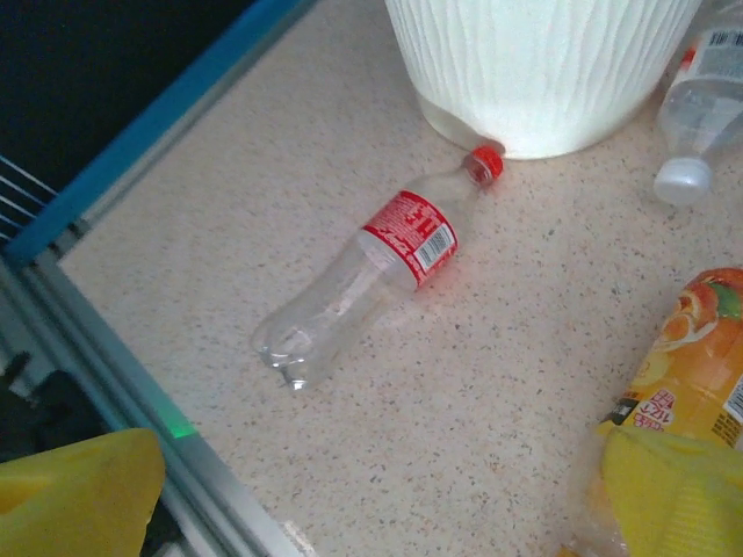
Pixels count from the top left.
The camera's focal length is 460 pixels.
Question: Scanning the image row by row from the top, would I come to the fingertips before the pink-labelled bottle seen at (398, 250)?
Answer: no

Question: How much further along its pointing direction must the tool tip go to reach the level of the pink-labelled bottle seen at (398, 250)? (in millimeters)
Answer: 228 mm

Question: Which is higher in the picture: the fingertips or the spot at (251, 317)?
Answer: the spot at (251, 317)

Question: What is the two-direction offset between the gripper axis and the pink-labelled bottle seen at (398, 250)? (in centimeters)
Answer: 1.5 cm right, 4.8 cm down

